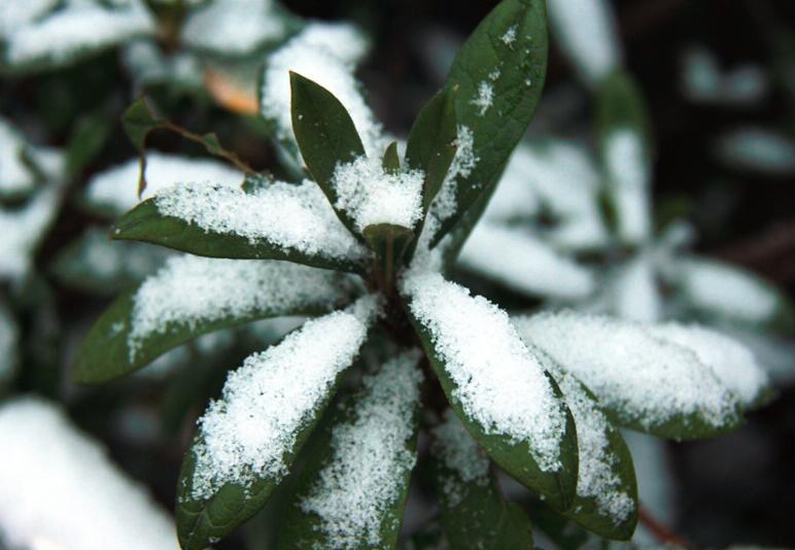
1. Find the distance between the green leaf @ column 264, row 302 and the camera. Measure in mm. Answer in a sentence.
The camera sees the green leaf @ column 264, row 302 at a depth of 246 millimeters.
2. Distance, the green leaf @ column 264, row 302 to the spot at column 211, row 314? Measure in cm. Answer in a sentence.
A string stretched from the green leaf @ column 264, row 302 to the spot at column 211, row 314 would measure 1.2 centimeters.
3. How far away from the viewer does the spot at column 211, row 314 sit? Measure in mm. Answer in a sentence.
From the viewpoint of this photo, the spot at column 211, row 314 is 245 millimeters away.
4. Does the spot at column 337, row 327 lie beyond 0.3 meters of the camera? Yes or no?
No.
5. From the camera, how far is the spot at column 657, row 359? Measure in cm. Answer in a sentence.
In camera coordinates, the spot at column 657, row 359 has a depth of 25.0 centimeters.
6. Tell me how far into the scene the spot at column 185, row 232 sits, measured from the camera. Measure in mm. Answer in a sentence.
The camera sees the spot at column 185, row 232 at a depth of 220 millimeters.
